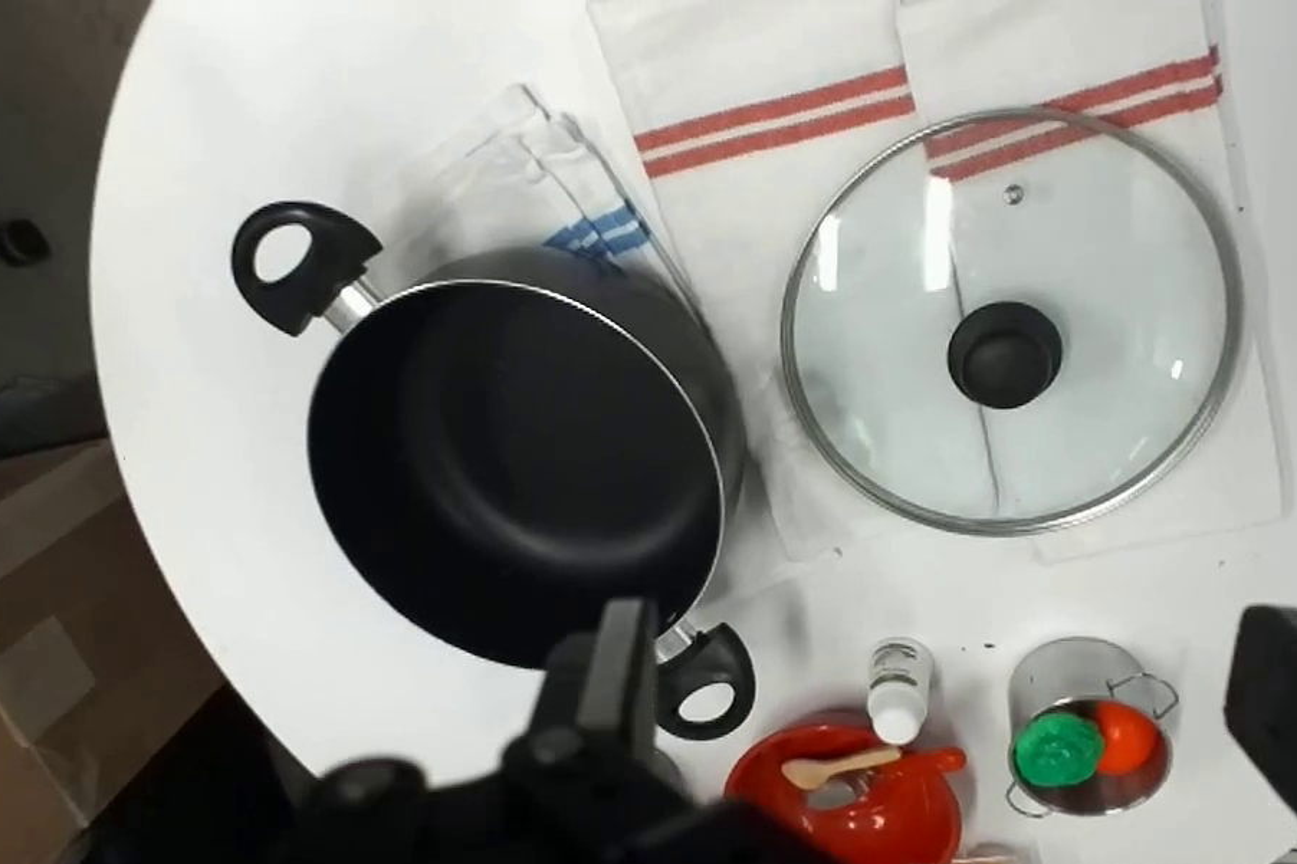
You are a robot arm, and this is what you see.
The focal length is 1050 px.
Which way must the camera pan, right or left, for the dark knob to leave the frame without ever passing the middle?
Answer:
left
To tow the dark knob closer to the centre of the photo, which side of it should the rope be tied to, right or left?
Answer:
left
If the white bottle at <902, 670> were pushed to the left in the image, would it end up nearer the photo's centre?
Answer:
yes
